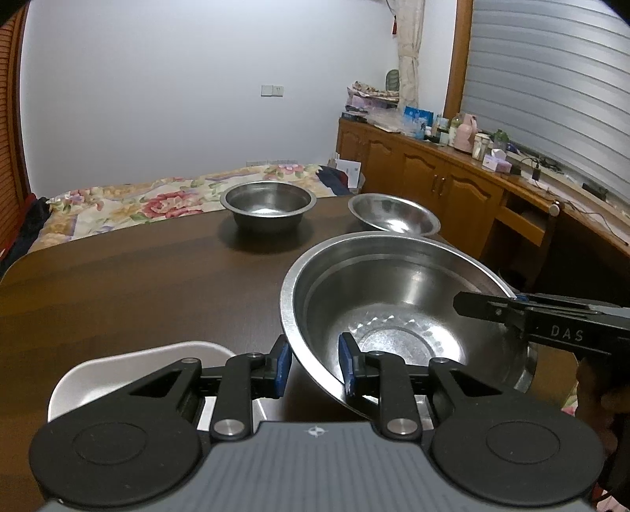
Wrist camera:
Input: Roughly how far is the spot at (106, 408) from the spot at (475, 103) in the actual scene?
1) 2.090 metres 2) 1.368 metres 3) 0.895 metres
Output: 1)
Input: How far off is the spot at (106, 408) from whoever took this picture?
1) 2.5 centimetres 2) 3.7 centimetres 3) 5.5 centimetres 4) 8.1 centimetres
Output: 3)
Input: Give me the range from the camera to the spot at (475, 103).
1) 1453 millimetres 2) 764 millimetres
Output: 1)
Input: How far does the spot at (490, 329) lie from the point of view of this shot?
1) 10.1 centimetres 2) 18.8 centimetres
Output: 2)
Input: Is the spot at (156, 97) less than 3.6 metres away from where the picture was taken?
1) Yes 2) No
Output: 1)
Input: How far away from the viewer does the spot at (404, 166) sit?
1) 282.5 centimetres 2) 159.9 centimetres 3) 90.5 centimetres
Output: 2)
